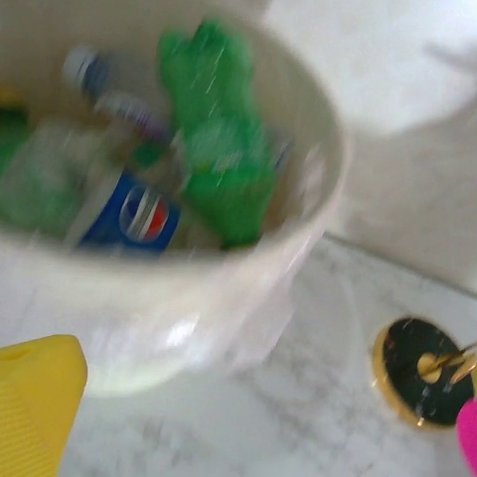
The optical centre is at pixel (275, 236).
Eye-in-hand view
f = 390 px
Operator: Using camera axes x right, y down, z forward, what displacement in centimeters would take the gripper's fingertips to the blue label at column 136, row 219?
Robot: -8.0, -4.0, 12.4
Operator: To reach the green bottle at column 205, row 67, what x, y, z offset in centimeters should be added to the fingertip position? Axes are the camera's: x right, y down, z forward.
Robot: -4.5, -13.6, 14.7
